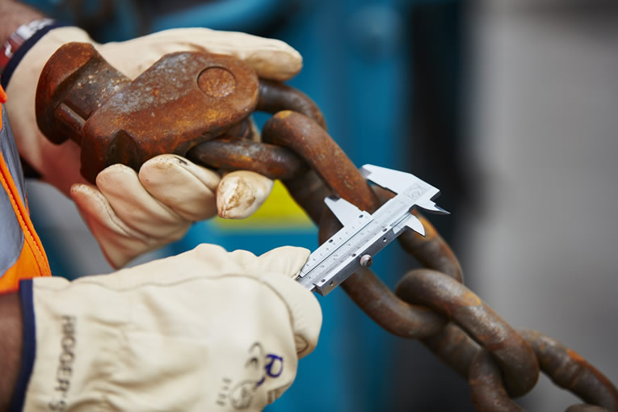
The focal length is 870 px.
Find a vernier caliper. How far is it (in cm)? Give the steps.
Pixel: (367, 228)
Opposite edges: (304, 286), (422, 181)
Apparent size = sqrt((422 - 304)**2 + (286 - 181)**2) = 158 px
Real size ~ 11.8 cm
Depth = focal length * real size / apparent size = 870 * 11.8 / 158 = 65.0 cm
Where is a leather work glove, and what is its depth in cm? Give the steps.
Pixel: (161, 178)
Opposite edges: (43, 175), (300, 69)
Apparent size = sqrt((300 - 43)**2 + (175 - 69)**2) = 278 px
Real size ~ 23.2 cm
Depth = focal length * real size / apparent size = 870 * 23.2 / 278 = 72.6 cm
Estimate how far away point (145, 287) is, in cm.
57.7
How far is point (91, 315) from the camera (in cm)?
55.9
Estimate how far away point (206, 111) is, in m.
0.68
